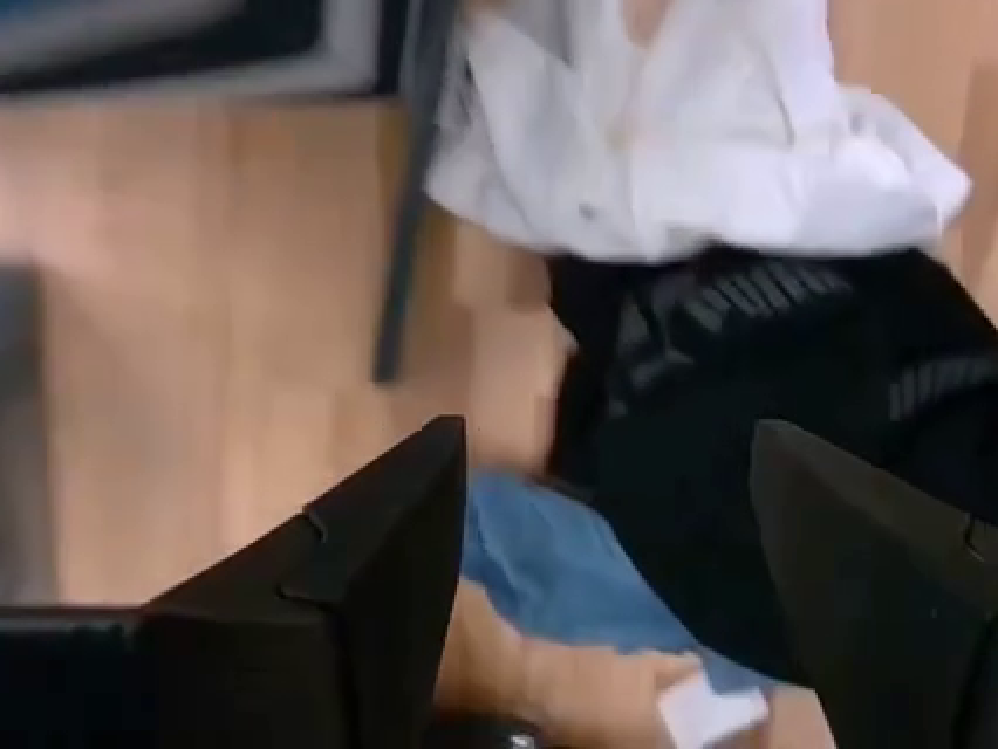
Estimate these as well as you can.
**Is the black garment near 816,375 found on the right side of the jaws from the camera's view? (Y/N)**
Y

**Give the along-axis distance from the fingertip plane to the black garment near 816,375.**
approximately 18.2 centimetres

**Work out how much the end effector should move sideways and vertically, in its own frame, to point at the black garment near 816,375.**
right 9.9 centimetres and down 6.3 centimetres

